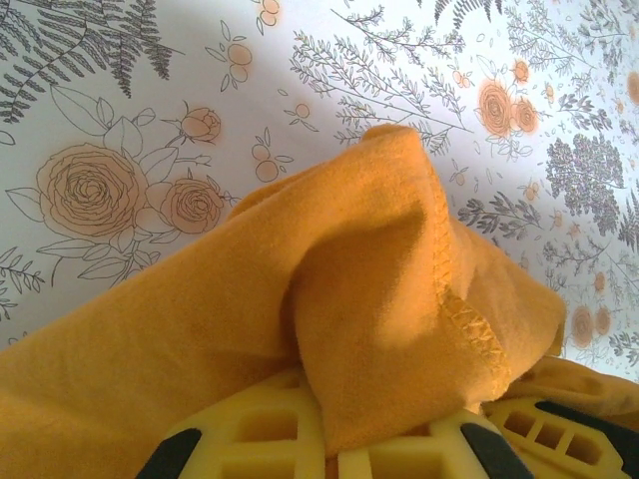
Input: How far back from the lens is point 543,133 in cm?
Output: ~34.6 centimeters
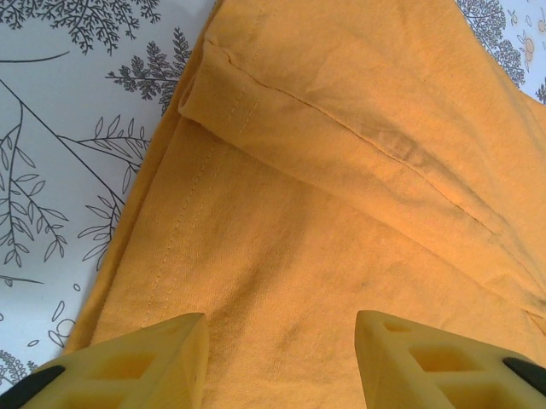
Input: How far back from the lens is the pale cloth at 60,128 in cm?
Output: ~11.1 centimeters
